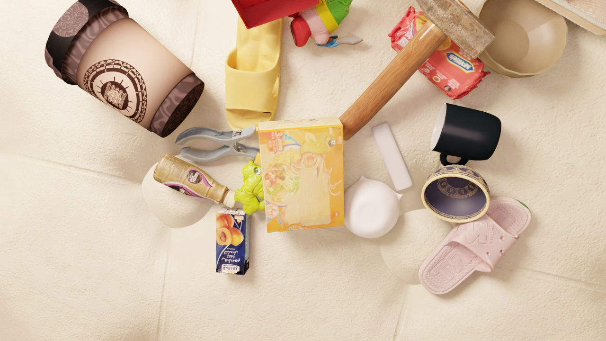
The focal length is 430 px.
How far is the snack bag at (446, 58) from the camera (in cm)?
74.0
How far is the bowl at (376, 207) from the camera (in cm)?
81.7
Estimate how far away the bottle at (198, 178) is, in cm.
85.8
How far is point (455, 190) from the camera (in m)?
0.74
